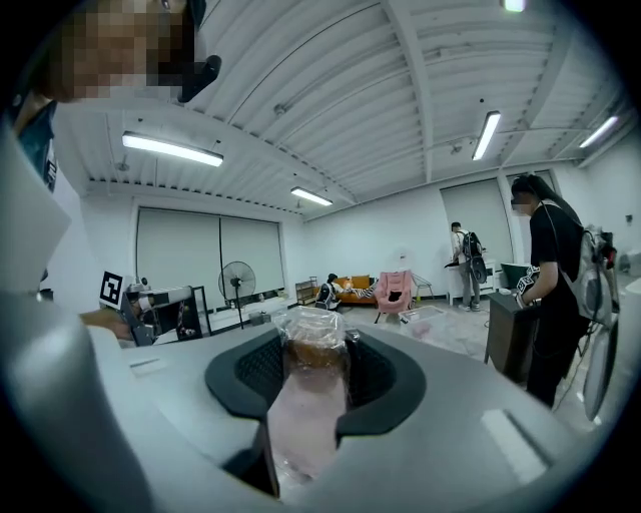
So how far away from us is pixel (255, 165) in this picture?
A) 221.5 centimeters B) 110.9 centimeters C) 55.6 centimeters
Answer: A) 221.5 centimeters
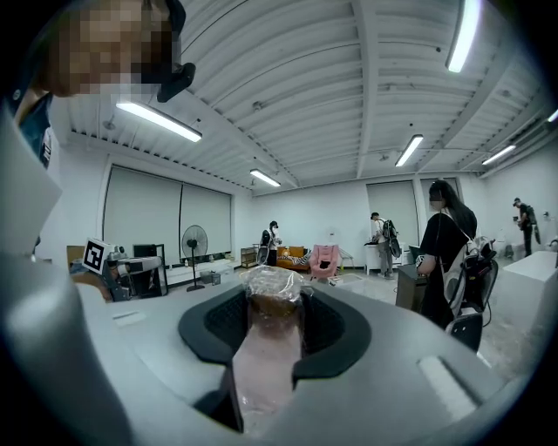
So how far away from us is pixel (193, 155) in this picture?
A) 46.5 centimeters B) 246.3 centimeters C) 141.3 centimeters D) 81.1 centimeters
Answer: B) 246.3 centimeters
